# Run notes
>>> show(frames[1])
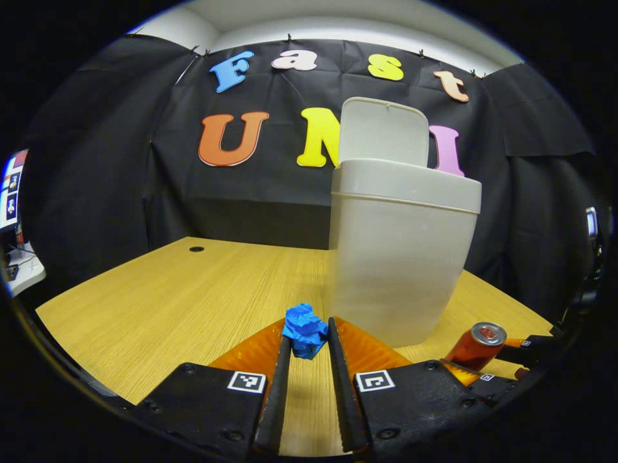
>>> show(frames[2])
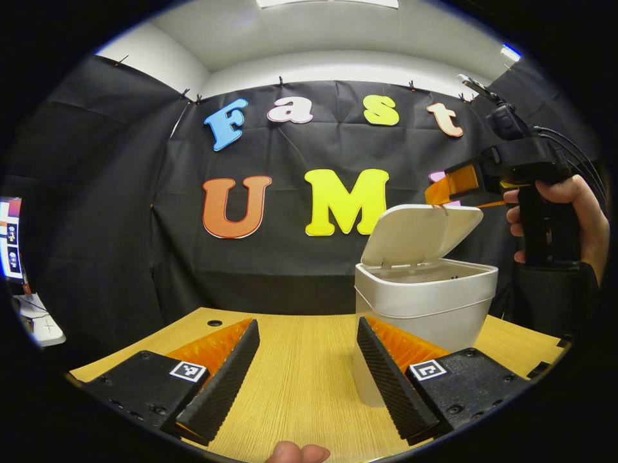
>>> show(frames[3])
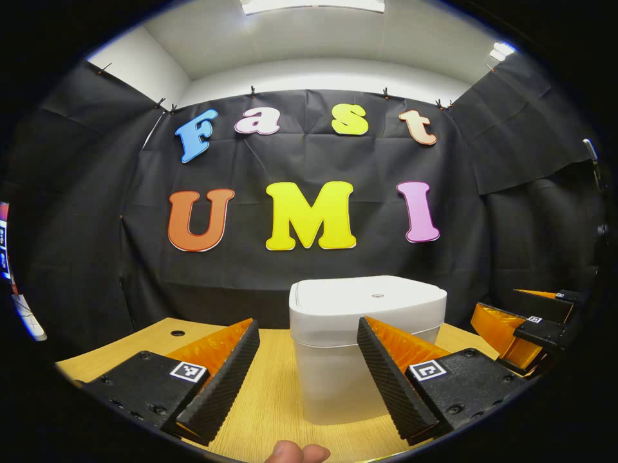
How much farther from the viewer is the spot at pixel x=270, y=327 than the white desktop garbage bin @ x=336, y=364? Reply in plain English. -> It's 500 millimeters farther away.
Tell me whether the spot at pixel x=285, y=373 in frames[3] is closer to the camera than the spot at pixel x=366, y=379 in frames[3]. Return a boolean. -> False
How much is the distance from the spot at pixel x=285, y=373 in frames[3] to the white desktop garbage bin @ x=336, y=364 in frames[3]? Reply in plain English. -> I'd say 310 millimeters.
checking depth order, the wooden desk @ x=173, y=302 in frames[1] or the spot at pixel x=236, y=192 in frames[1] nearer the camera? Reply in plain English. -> the wooden desk @ x=173, y=302 in frames[1]
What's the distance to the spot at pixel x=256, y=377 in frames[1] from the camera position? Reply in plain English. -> It's about 60 millimeters away.
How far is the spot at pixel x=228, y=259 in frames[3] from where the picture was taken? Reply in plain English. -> That's 720 millimeters.
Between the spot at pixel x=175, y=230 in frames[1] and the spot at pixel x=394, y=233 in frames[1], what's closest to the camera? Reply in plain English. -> That's the spot at pixel x=394, y=233 in frames[1].
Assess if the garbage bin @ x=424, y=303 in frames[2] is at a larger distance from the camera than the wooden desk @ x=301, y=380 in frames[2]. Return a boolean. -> False
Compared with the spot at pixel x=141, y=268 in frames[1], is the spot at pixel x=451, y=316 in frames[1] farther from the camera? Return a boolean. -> False
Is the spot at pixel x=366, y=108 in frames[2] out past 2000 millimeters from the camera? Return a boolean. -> False
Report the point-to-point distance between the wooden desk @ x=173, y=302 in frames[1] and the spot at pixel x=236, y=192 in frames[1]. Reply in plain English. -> It's about 543 millimeters.
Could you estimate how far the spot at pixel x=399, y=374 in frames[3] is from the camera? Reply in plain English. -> The camera is 64 millimeters from the spot at pixel x=399, y=374 in frames[3].
